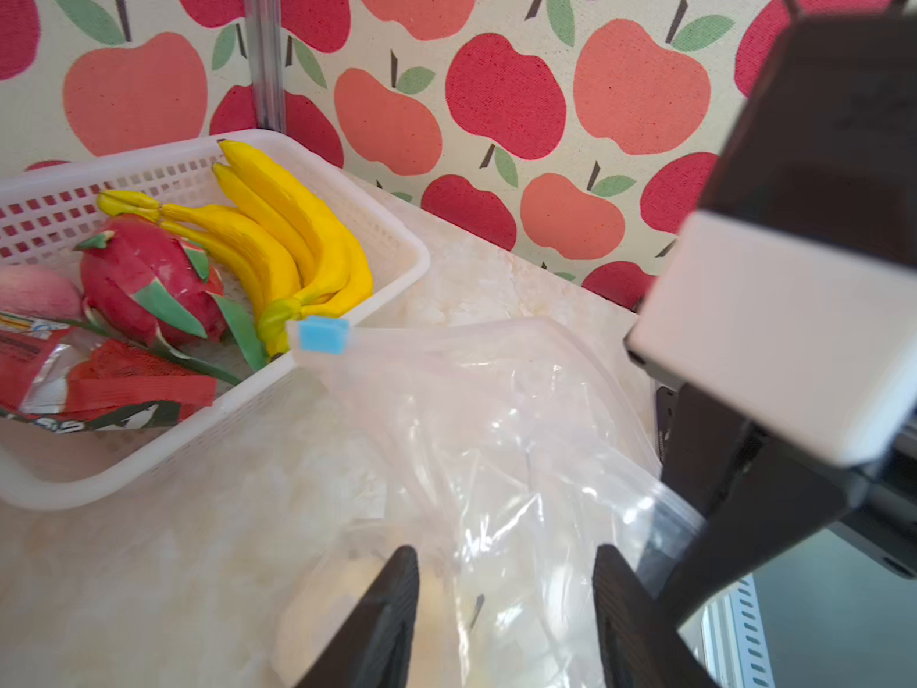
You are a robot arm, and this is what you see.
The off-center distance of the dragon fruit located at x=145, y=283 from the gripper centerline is 29.5 cm to the left.
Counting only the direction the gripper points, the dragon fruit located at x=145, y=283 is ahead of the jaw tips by 24.1 cm.
